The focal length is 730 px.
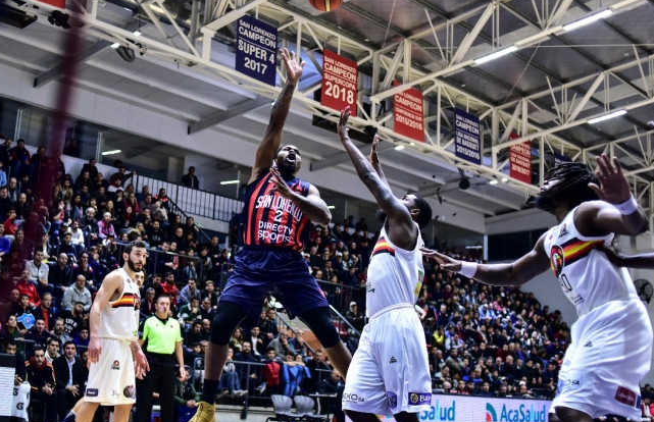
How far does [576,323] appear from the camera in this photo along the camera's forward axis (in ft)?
13.3

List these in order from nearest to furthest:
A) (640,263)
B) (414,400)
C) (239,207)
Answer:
(640,263)
(414,400)
(239,207)

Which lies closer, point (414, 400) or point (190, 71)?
point (414, 400)

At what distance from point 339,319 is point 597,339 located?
15.2 meters

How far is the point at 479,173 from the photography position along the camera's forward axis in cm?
2261

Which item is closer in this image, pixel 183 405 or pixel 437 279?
pixel 183 405

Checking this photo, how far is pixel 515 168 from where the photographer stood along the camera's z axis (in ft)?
69.5

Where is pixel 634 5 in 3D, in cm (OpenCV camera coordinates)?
(625, -418, 1503)

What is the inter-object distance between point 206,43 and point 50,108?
14.6 meters

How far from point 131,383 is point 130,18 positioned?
1181cm

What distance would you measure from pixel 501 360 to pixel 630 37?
10119 mm

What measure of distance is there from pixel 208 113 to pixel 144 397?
542 inches

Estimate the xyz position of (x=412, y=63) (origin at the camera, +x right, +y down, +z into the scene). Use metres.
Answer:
(2.40, -4.12, 20.61)

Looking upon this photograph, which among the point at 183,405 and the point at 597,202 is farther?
the point at 183,405

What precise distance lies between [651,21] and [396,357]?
56.3ft

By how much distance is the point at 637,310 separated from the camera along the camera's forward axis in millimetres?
3917

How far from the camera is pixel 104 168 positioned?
20557 millimetres

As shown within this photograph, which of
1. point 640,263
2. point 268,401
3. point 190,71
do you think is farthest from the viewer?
point 190,71

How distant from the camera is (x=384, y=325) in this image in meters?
4.93

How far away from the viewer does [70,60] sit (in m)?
1.27

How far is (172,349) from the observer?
9.71 m

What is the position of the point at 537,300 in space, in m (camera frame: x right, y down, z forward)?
(8.94, 3.80, 31.16)

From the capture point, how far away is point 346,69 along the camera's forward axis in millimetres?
16577
